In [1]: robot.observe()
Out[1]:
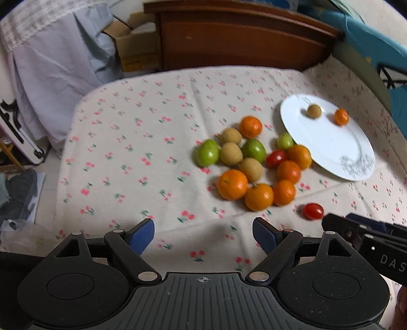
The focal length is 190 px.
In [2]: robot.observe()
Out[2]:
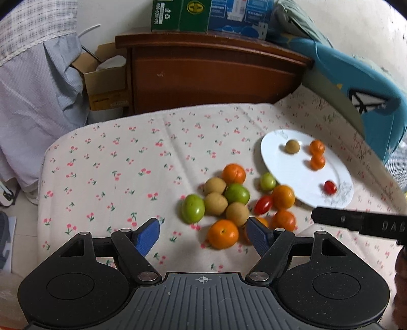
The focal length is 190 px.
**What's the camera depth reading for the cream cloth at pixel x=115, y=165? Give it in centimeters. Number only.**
27

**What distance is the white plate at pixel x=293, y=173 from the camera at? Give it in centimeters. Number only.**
30

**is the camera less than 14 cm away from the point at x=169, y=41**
nope

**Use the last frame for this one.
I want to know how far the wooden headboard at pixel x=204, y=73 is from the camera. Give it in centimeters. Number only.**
39

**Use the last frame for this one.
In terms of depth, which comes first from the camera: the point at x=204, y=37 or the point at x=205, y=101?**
point at x=204, y=37

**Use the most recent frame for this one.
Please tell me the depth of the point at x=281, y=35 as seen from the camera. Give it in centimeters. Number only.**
49

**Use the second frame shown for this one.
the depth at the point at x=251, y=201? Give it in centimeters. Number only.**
26

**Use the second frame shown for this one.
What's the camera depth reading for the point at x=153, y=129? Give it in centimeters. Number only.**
33

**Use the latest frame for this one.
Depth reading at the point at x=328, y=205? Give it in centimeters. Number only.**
25

